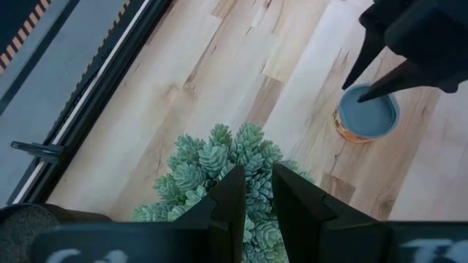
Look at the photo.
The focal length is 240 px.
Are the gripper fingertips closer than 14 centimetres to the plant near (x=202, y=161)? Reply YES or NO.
YES
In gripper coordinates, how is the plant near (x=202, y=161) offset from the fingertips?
left by 3.6 centimetres / down by 2.5 centimetres / forward by 6.3 centimetres
